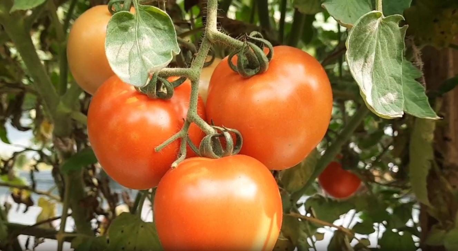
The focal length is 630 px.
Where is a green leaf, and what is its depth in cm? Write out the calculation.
Pixel: (378, 62)
Endpoints: (371, 12), (385, 117)
Span in pixels = √((385 − 371)² + (117 − 12)²) = 106 px
True span ≈ 5.4 cm
Depth = focal length × true span ÷ span in pixels = 630 × 5.4 ÷ 106 = 32.1 cm
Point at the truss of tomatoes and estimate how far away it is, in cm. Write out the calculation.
Pixel: (206, 182)
Endpoints: (99, 161), (325, 132)
Span in pixels = √((325 − 99)² + (161 − 132)²) = 228 px
True span ≈ 12.9 cm
Depth = focal length × true span ÷ span in pixels = 630 × 12.9 ÷ 228 = 35.6 cm
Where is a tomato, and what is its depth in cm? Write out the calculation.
Pixel: (274, 106)
Endpoints: (206, 102), (331, 110)
Span in pixels = √((331 − 206)² + (110 − 102)²) = 125 px
True span ≈ 7.2 cm
Depth = focal length × true span ÷ span in pixels = 630 × 7.2 ÷ 125 = 36.3 cm
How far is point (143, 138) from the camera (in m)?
0.358
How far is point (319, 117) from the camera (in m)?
0.368
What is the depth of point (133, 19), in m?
0.320
